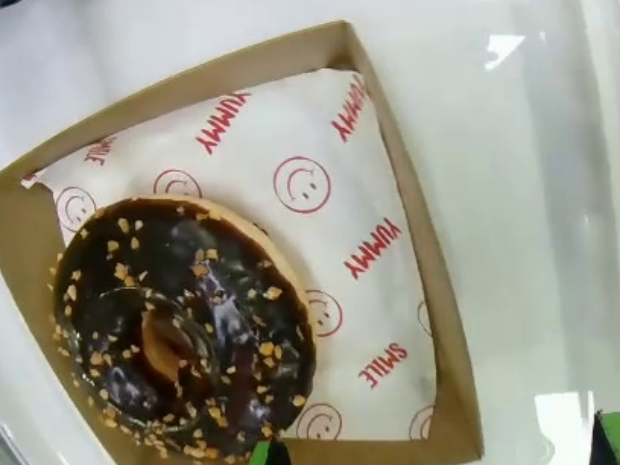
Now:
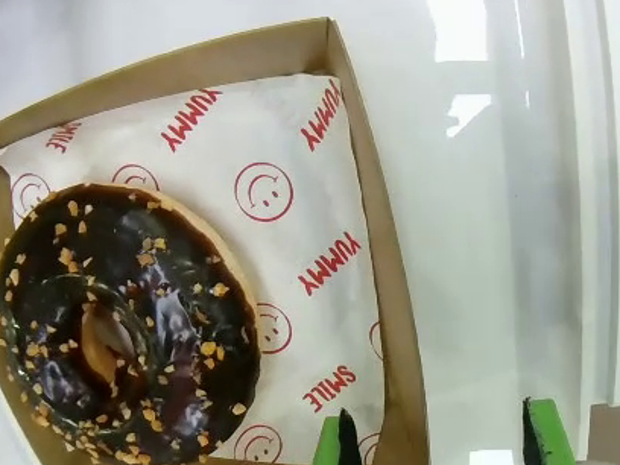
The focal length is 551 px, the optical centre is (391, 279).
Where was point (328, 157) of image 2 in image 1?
[361, 147]
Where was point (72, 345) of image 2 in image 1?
[134, 350]
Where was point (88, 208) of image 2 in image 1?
[139, 224]
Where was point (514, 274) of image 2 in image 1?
[553, 244]
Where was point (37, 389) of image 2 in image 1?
[103, 394]
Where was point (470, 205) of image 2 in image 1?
[505, 181]
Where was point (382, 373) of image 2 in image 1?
[432, 347]
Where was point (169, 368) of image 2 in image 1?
[231, 369]
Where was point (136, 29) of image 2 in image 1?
[156, 41]
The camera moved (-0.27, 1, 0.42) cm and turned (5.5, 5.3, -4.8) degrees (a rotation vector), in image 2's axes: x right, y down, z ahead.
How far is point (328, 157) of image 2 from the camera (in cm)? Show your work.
In image 1: (361, 147)
Lens distortion: small
Corrected for the turn = (361, 147) rotated by (-5.5, -5.3, 4.8) degrees = (319, 197)
Shift in y = 197 - 157 = 40 px
Pixels from centre = 197 - 279 = -82 px
Depth = (focal length * move down - pixels from centre * move ahead) / shift = (551 * 1 - (-82) * 0.42) / 40 = (551 - (-34.44)) / 40 = 585.44 / 40 = 14.6 cm
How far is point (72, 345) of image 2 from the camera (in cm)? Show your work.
In image 1: (134, 350)
Lens distortion: too large to triangulate
Estimated depth ≈ 15.0 cm
